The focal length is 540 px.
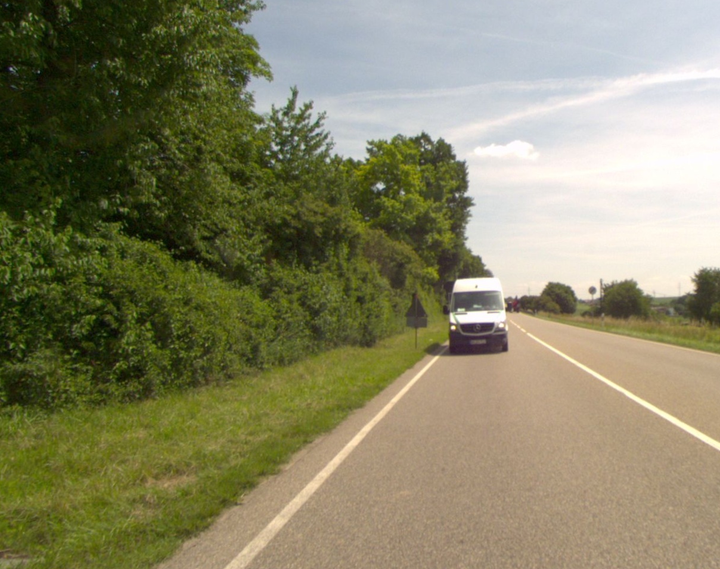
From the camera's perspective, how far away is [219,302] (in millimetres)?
13190

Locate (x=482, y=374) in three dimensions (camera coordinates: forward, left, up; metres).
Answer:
(12.60, -2.96, -2.15)

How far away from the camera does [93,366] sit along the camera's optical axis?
9.18 meters

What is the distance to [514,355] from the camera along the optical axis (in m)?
16.9

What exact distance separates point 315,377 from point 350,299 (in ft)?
26.3

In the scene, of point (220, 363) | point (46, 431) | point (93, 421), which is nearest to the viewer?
point (46, 431)

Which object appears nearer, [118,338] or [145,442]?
[145,442]

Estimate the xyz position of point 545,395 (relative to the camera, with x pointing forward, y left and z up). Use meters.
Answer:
(9.27, -3.37, -2.02)

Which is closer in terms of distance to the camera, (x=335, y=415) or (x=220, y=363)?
(x=335, y=415)

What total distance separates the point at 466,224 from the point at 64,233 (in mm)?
58570

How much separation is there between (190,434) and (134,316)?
2.76m

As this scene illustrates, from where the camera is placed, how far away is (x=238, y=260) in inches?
581

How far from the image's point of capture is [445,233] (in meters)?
47.8

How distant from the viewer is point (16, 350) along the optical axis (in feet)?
26.7

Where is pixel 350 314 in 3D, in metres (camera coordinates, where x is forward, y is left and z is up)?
(20.08, 0.16, -1.07)

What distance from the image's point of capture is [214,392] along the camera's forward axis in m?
11.4

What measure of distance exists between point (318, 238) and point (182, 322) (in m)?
7.50

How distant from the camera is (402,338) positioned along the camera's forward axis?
2717 cm

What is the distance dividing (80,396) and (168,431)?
1676 millimetres

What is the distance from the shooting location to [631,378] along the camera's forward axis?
423 inches

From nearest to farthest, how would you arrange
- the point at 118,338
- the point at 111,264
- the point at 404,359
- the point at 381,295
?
the point at 118,338 → the point at 111,264 → the point at 404,359 → the point at 381,295

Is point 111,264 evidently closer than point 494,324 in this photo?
Yes

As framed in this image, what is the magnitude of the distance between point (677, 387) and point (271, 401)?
7.57 m
